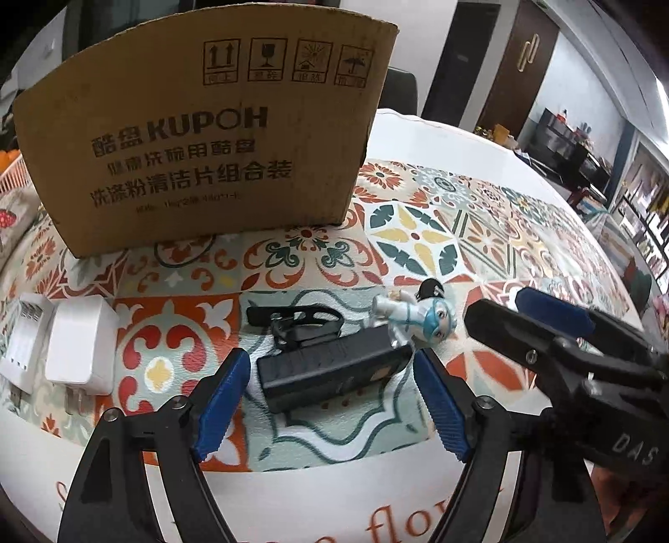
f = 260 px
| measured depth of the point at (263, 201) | 15.5 cm |
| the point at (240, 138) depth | 11.3 cm |
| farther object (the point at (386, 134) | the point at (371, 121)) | the point at (386, 134) |
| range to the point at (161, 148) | 10.0 cm |
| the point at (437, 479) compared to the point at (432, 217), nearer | the point at (437, 479) |
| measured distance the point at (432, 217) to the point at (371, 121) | 12.9 cm |
